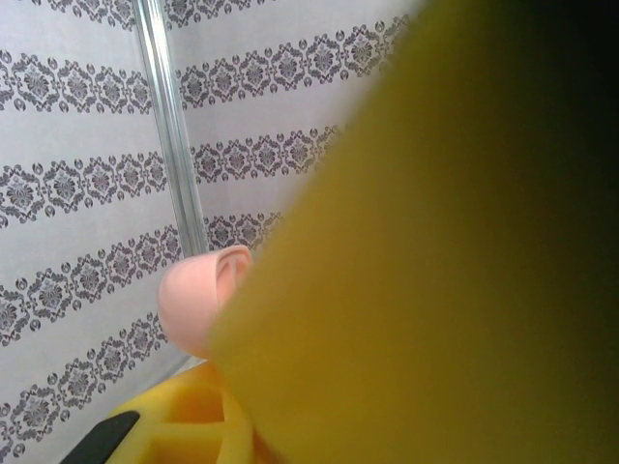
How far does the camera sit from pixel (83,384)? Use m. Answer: about 0.531 meters
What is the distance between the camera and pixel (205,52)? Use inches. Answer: about 25.3 inches
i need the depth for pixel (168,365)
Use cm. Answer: about 68.8 centimeters
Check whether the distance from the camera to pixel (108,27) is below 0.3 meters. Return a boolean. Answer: false
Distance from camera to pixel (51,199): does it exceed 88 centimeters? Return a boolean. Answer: false
